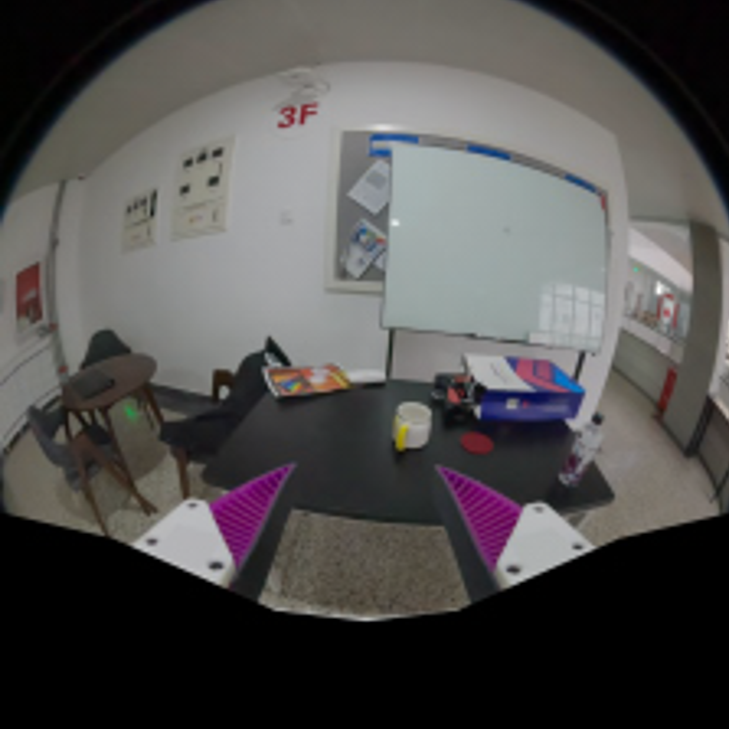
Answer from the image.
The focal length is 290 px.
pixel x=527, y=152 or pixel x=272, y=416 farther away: pixel x=527, y=152
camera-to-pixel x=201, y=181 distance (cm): 142.6
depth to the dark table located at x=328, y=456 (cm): 63.4
